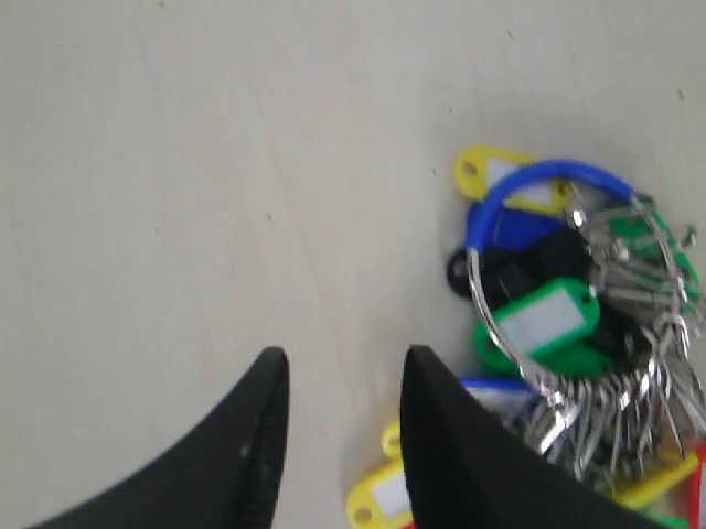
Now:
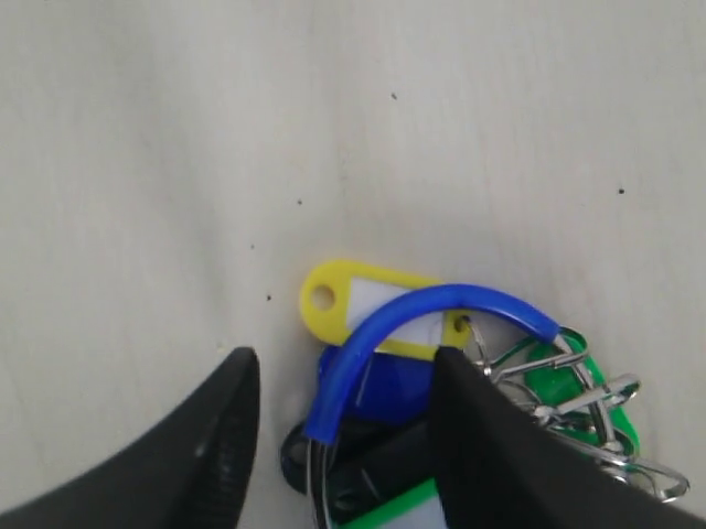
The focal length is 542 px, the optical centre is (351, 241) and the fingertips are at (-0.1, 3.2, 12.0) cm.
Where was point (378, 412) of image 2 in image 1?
[509, 242]
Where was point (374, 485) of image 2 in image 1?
[507, 289]
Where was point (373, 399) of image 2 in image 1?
[505, 233]
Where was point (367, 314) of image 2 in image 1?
[498, 183]
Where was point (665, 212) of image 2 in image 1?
out of view
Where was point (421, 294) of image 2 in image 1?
[534, 169]
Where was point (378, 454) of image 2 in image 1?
[510, 270]
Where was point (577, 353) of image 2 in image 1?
[647, 209]
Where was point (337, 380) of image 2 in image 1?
[479, 226]
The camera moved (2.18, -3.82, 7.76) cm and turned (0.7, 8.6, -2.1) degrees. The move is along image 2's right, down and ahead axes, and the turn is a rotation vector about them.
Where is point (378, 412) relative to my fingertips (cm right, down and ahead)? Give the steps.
In image 1: (509, 242)
Lens distortion: small
Without the rotation = (509, 242) rotated by (-0.7, -8.6, 2.1) degrees = (424, 253)
Disparity in y = 253 - 412 = -159 px
Pixels from centre = 253 - 241 = 12 px
Depth = (focal length · move down - pixels from centre · move ahead) / disparity = (542 · (-3.82) - 12 · 7.76) / (-159) = (-2070.44 - 93.12) / (-159) = -2163.56 / (-159) = 13.6 cm
Right of the camera = (x - centre x) · depth / focal length = (378 - 351) · 13.6 / 542 = 0.7 cm
Down from the camera = (y - centre y) · depth / focal length = (412 - 241) · 13.6 / 542 = 4.3 cm
From the fingertips = (right, down, depth) - fingertips = (0.7, 4.3, 13.6) - (-0.1, 3.2, 12.0) = (0.8, 1.1, 1.6) cm
Is that point where the fingertips would close? maybe
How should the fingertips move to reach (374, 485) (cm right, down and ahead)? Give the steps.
In image 1: (507, 289)
Lens distortion: small
Without the rotation = (507, 289) rotated by (-0.7, -8.6, 2.1) degrees = (420, 298)
Disparity in y = 298 - 485 = -187 px
Pixels from centre = 298 - 241 = 57 px
Depth = (focal length · move down - pixels from centre · move ahead) / disparity = (542 · (-3.82) - 57 · 7.76) / (-187) = (-2070.44 - 442.32) / (-187) = -2512.76 / (-187) = 13.4 cm
Right of the camera = (x - centre x) · depth / focal length = (374 - 351) · 13.4 / 542 = 0.6 cm
Down from the camera = (y - centre y) · depth / focal length = (485 - 241) · 13.4 / 542 = 6.0 cm
From the fingertips = (right, down, depth) - fingertips = (0.6, 6.0, 13.4) - (-0.1, 3.2, 12.0) = (0.7, 2.8, 1.4) cm
Is that point where the fingertips would close? no
